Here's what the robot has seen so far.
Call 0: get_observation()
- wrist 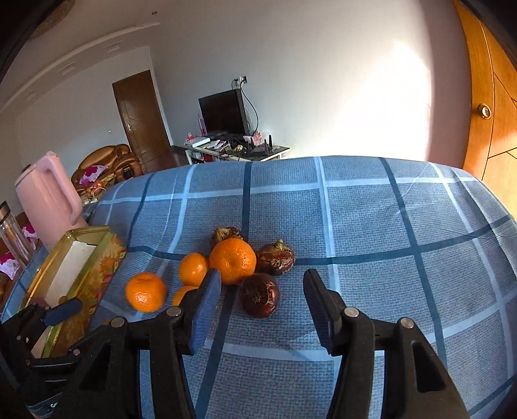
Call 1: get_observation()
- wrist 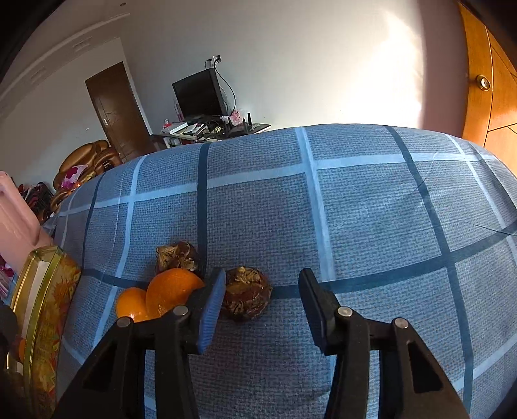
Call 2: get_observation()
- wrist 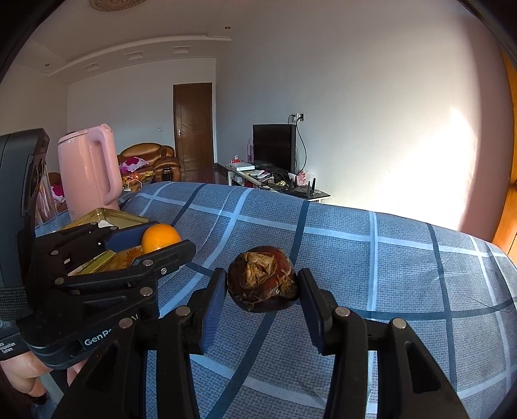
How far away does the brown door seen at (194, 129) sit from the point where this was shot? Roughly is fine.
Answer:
approximately 13 ft
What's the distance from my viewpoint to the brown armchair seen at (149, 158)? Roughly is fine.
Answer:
approximately 10 ft
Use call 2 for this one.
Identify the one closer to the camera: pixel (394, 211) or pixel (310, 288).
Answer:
pixel (310, 288)
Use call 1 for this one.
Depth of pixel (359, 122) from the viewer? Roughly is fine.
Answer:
approximately 3 ft
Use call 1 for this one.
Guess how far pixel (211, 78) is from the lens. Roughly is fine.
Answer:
approximately 4 ft
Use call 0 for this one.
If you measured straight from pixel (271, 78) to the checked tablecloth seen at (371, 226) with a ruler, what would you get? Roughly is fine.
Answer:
approximately 5 ft
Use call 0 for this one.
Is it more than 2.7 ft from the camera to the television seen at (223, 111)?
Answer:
yes
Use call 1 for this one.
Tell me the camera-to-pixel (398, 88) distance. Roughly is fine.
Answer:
approximately 2 ft
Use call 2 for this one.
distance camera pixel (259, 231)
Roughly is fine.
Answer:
approximately 1 ft
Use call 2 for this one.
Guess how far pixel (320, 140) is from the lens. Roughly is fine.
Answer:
approximately 5 ft
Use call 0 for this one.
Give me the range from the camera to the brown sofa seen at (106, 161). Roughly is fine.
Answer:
approximately 9 ft
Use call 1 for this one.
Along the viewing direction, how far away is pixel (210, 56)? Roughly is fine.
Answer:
approximately 4 ft
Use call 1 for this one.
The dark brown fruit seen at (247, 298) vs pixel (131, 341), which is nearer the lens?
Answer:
pixel (131, 341)
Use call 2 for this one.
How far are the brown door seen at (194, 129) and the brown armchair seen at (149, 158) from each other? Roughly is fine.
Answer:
approximately 4 ft
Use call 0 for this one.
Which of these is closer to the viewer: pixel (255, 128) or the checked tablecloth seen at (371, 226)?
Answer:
the checked tablecloth seen at (371, 226)
